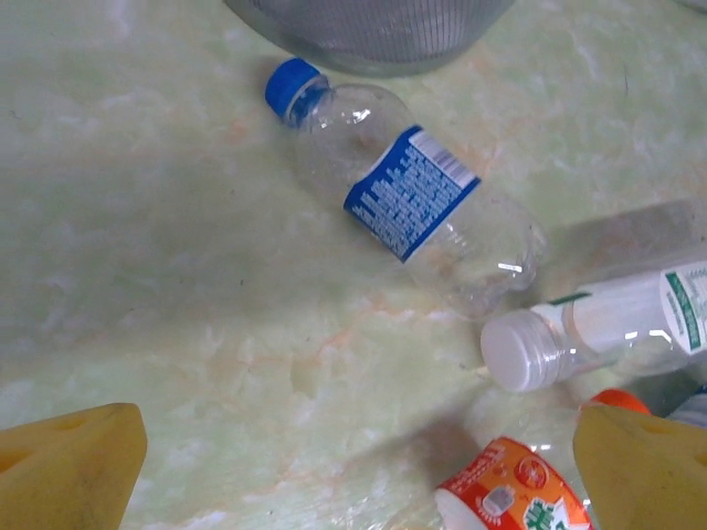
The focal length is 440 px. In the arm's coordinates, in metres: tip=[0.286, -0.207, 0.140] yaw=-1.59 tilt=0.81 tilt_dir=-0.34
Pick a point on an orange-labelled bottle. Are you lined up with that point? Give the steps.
Orange-labelled bottle: pixel (514, 491)
Spot straight below the gripper: (278, 386)
Offset right in the image ≈ 0.096 m
Offset up in the image ≈ -0.042 m
Image right, in the arm's axes = (cos(yaw), sin(yaw)) = (cos(-1.59), sin(-1.59)) = (-0.019, -1.000)
Image up, in the arm's axes = (-sin(yaw), cos(yaw)) = (1.000, -0.019)
Move = offset right × image right + offset up × image up = 0.096 × (-0.019, -1.000) + (-0.042) × (1.000, -0.019) = (-0.044, -0.095) m
Target = tip + move = (0.286, -0.207) + (-0.044, -0.095) = (0.242, -0.302) m
Length of the move = √((-0.044)² + (-0.095)²) = 0.105 m
Lined up (within 0.02 m)? 0.105 ≥ 0.02, so no
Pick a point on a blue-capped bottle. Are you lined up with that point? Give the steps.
Blue-capped bottle: pixel (409, 199)
Spot straight below the gripper: (278, 386)
Offset right in the image ≈ 0.044 m
Offset up in the image ≈ 0.080 m
Image right, in the arm's axes = (cos(yaw), sin(yaw)) = (cos(-1.59), sin(-1.59)) = (-0.019, -1.000)
Image up, in the arm's axes = (-sin(yaw), cos(yaw)) = (1.000, -0.019)
Move = offset right × image right + offset up × image up = 0.044 × (-0.019, -1.000) + 0.080 × (1.000, -0.019) = (0.079, -0.046) m
Target = tip + move = (0.286, -0.207) + (0.079, -0.046) = (0.365, -0.253) m
Length of the move = √(0.079² + (-0.046)²) = 0.091 m
Lined up (within 0.02 m)? 0.091 ≥ 0.02, so no
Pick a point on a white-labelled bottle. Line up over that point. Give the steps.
White-labelled bottle: pixel (602, 326)
Spot straight below the gripper: (278, 386)
Offset right in the image ≈ 0.159 m
Offset up in the image ≈ 0.032 m
Image right, in the arm's axes = (cos(yaw), sin(yaw)) = (cos(-1.59), sin(-1.59)) = (-0.019, -1.000)
Image up, in the arm's axes = (-sin(yaw), cos(yaw)) = (1.000, -0.019)
Move = offset right × image right + offset up × image up = 0.159 × (-0.019, -1.000) + 0.032 × (1.000, -0.019) = (0.029, -0.160) m
Target = tip + move = (0.286, -0.207) + (0.029, -0.160) = (0.315, -0.367) m
Length of the move = √(0.029² + (-0.160)²) = 0.163 m
Lined up to begin with (within 0.02 m)? 0.163 ≥ 0.02, so no
